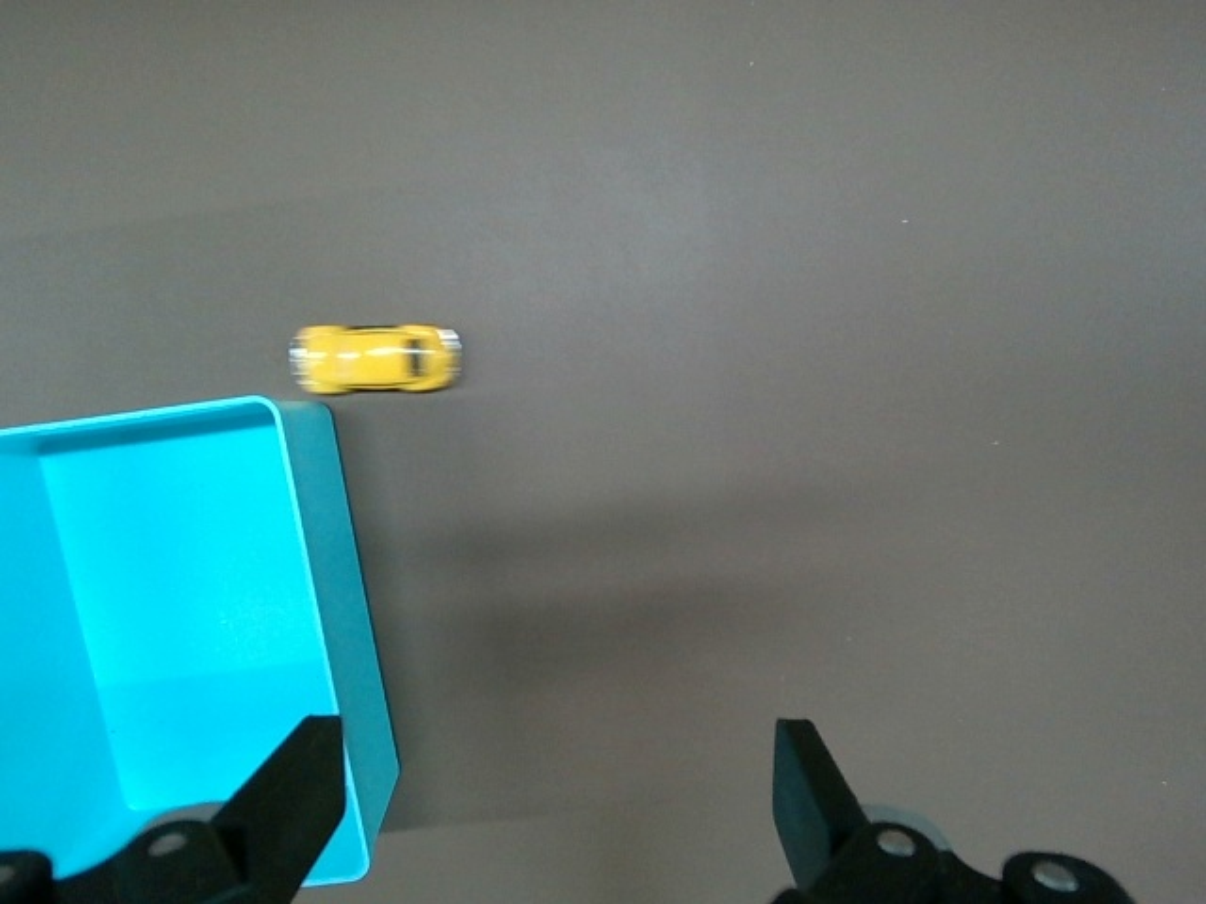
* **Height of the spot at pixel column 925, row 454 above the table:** 0 cm.
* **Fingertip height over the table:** 38 cm.
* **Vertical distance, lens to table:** 53 cm.
